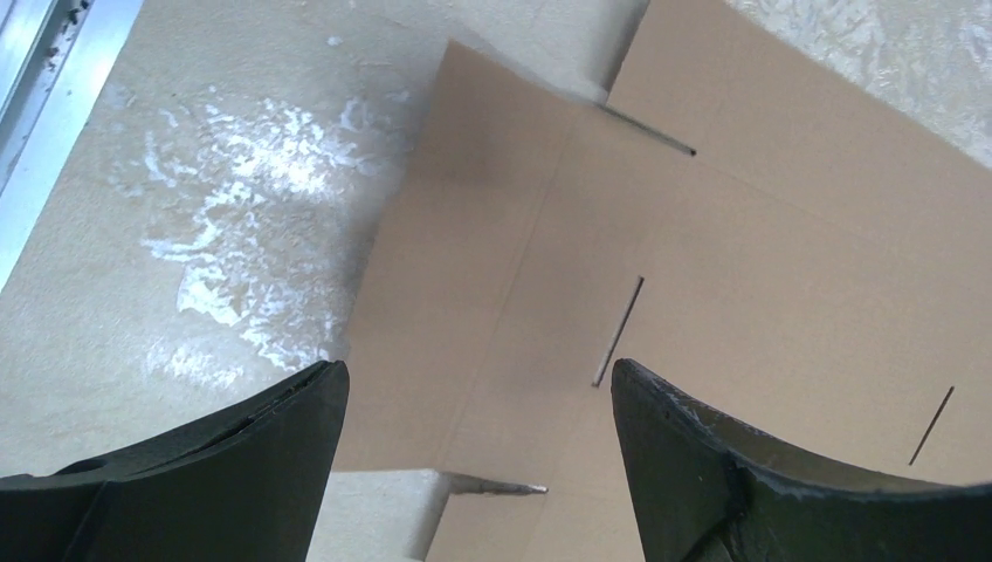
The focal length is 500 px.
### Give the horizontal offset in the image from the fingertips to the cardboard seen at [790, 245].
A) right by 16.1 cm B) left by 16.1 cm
A)

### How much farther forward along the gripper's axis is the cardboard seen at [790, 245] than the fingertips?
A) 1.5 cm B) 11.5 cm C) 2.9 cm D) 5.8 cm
B)

